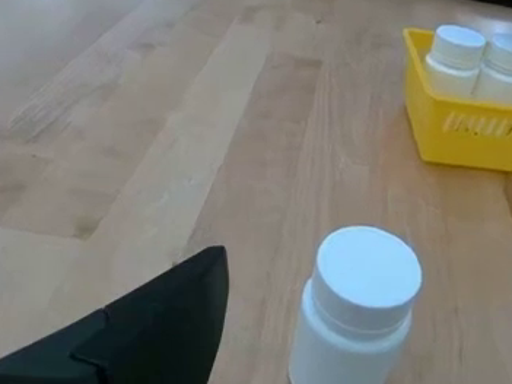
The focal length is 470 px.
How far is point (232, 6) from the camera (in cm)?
47.9
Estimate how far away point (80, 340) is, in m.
0.06
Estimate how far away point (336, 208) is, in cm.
27.6
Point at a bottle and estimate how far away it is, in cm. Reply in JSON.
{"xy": [363, 282], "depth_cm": 15.1}
